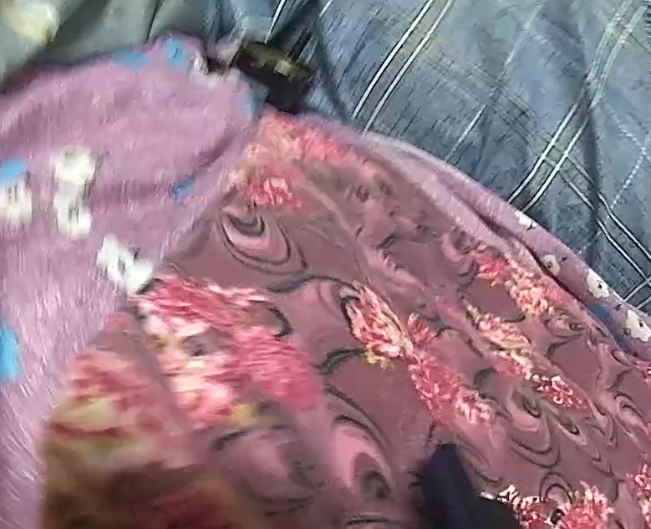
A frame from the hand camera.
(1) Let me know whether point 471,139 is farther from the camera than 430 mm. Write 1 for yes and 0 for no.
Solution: 0
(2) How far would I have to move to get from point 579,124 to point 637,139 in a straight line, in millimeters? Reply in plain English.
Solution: The distance is about 43 mm.
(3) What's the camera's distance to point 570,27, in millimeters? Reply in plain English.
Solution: Around 273 mm.
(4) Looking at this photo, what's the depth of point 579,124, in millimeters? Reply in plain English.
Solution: It's about 279 mm away.
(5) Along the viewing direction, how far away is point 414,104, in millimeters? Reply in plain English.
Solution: Depth: 287 mm.
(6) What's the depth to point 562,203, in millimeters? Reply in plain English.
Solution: I'd estimate 286 mm.
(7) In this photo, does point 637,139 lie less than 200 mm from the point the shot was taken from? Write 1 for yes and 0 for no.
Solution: 0
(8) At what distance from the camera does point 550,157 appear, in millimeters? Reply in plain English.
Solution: The camera is 283 mm from point 550,157.
